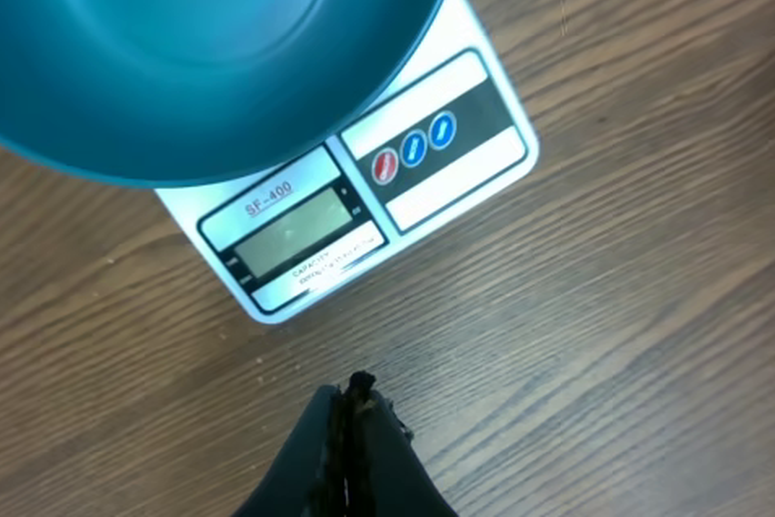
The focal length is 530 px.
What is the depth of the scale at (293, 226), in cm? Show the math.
Real size ≈ 15.1 cm
Edges: (214, 270), (502, 70)
Size in the image = √((502 − 214)² + (270 − 70)²) = 351 px
Distance = focal length × real size ÷ size in the image = 530 × 15.1 ÷ 351 = 22.8 cm
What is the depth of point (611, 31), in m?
0.235
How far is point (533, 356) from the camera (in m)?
0.268
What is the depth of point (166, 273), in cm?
25.6
